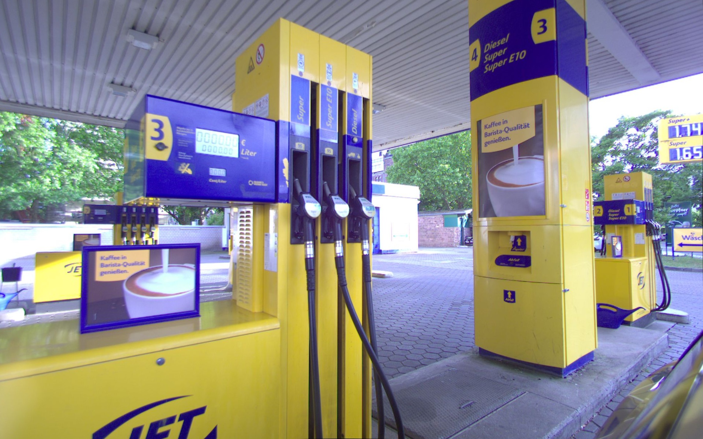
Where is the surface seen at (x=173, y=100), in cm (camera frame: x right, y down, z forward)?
(-65, -41, 136)

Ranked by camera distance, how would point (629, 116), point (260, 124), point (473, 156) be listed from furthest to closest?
point (629, 116) > point (473, 156) > point (260, 124)

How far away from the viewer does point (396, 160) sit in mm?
44788

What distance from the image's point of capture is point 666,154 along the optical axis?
16.6m

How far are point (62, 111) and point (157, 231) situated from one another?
6.03 meters

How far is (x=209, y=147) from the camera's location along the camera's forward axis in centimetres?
151

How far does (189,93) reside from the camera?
123cm

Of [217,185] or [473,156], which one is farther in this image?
[473,156]

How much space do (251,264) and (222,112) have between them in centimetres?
723

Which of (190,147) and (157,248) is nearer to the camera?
(190,147)

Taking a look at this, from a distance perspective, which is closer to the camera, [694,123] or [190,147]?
[190,147]

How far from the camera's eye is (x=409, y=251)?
24872mm

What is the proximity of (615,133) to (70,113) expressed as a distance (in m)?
29.0

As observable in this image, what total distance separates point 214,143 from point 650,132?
96.1 feet

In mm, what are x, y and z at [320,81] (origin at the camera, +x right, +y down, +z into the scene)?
(-104, -501, 1413)

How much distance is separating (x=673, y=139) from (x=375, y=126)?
68.2ft

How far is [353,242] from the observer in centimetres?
1100

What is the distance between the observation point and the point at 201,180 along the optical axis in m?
1.41

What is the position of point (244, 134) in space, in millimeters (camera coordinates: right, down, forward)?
(-399, -301, 1408)

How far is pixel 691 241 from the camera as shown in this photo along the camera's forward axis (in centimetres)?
1827

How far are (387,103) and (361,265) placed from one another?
940 centimetres

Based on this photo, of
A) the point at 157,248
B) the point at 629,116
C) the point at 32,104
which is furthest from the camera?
the point at 629,116

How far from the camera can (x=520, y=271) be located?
14.1 meters
